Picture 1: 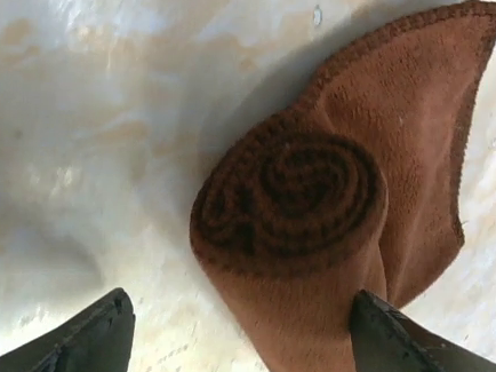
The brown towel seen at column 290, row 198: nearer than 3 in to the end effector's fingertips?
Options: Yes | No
Yes
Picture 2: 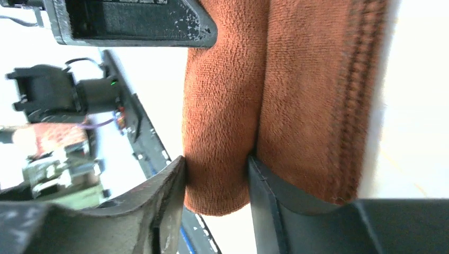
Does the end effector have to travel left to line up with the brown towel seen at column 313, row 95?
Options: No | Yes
No
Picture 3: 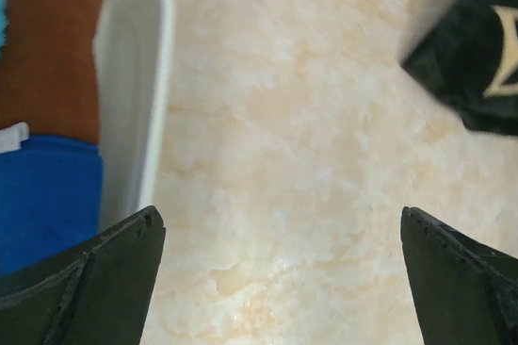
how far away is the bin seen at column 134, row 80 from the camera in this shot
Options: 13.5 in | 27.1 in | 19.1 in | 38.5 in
13.5 in
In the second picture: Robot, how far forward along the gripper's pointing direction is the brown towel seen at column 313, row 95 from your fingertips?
0.4 in
